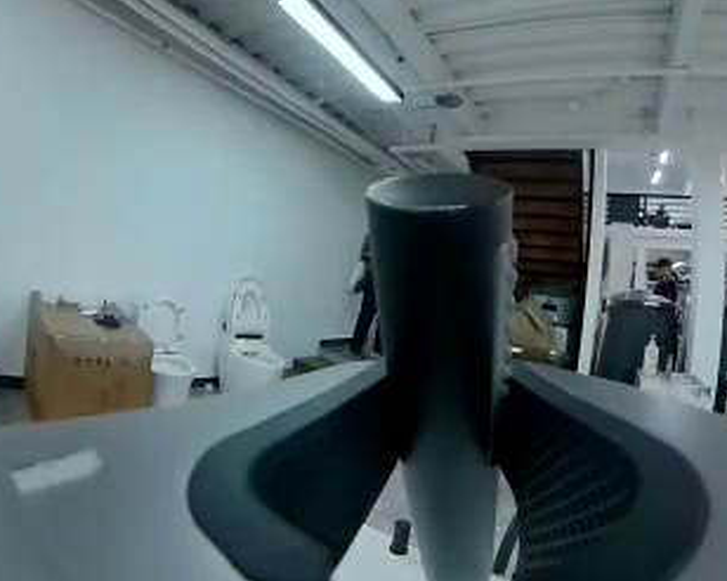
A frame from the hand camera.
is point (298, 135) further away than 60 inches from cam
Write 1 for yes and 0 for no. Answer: 1
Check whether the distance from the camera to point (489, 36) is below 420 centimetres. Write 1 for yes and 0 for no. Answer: 1
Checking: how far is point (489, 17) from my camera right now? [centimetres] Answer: It's about 168.4 centimetres away.
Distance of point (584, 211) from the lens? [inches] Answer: Roughly 137.6 inches from the viewpoint.
